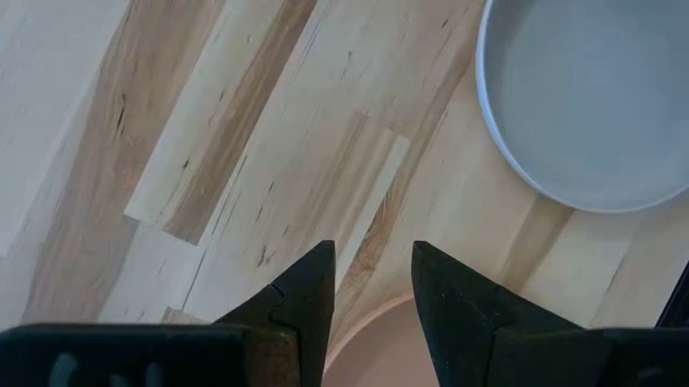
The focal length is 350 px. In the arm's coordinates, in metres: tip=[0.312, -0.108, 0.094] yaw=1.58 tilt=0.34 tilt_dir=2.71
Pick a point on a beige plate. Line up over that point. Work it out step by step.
Beige plate: at (379, 358)
Where the gripper would land: (338, 220)
Error right in the picture ≈ 0.026 m
Error up in the picture ≈ -0.091 m
Picture right, in the arm's axes = (cos(yaw), sin(yaw)) = (cos(1.58), sin(1.58)) = (-0.009, 1.000)
Picture up, in the arm's axes = (-sin(yaw), cos(yaw)) = (-1.000, -0.009)
Move = error right × picture right + error up × picture up = 0.026 × (-0.009, 1.000) + (-0.091) × (-1.000, -0.009) = (0.091, 0.027) m
Target = tip + move = (0.312, -0.108) + (0.091, 0.027) = (0.403, -0.081) m
Length of the move = √(0.091² + 0.027²) = 0.095 m
Lined up before moving (within 0.02 m)? 0.095 ≥ 0.02, so no
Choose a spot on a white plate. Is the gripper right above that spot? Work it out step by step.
White plate: at (582, 59)
Where the gripper would land: (338, 220)
Error right in the picture ≈ 0.162 m
Error up in the picture ≈ 0.105 m
Picture right, in the arm's axes = (cos(yaw), sin(yaw)) = (cos(1.58), sin(1.58)) = (-0.009, 1.000)
Picture up, in the arm's axes = (-sin(yaw), cos(yaw)) = (-1.000, -0.009)
Move = error right × picture right + error up × picture up = 0.162 × (-0.009, 1.000) + 0.105 × (-1.000, -0.009) = (-0.106, 0.161) m
Target = tip + move = (0.312, -0.108) + (-0.106, 0.161) = (0.206, 0.053) m
Length of the move = √((-0.106)² + 0.161²) = 0.193 m
Lined up (within 0.02 m)? 0.193 ≥ 0.02, so no
